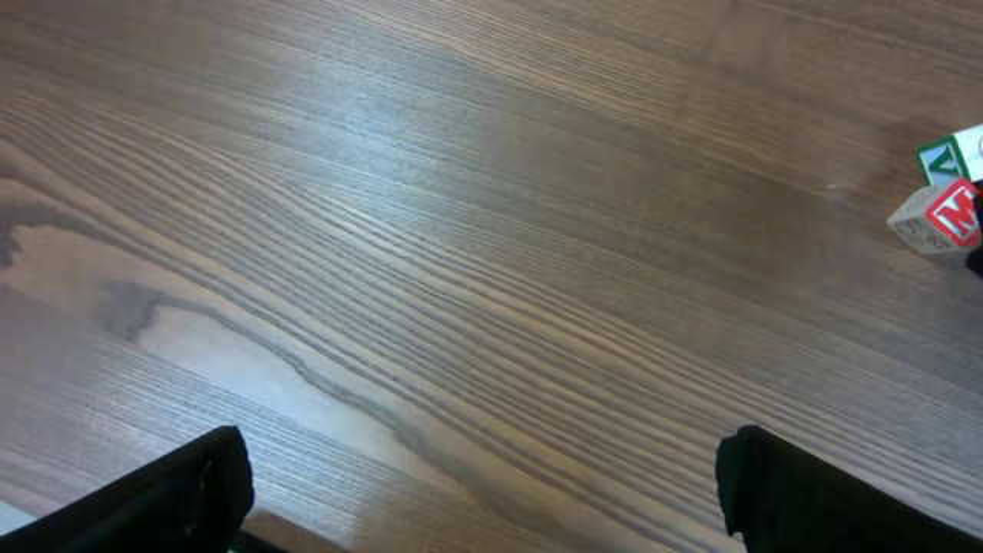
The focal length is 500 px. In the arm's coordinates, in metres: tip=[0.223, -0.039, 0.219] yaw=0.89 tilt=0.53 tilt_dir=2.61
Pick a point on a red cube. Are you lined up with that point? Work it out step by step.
Red cube: pixel (949, 215)
Spot straight below the gripper: (524, 353)
Offset right in the picture ≈ 0.238 m
Offset up in the picture ≈ 0.082 m
Picture right, in the arm's axes = (cos(yaw), sin(yaw)) = (cos(0.89), sin(0.89)) = (0.629, 0.777)
Picture up, in the arm's axes = (-sin(yaw), cos(yaw)) = (-0.777, 0.629)
Move = offset right × picture right + offset up × picture up = 0.238 × (0.629, 0.777) + 0.082 × (-0.777, 0.629) = (0.086, 0.237) m
Goal = tip + move = (0.223, -0.039) + (0.086, 0.237) = (0.309, 0.198) m
Distance to move = √(0.086² + 0.237²) = 0.252 m
Lined up (within 0.02 m)? 0.252 ≥ 0.02, so no
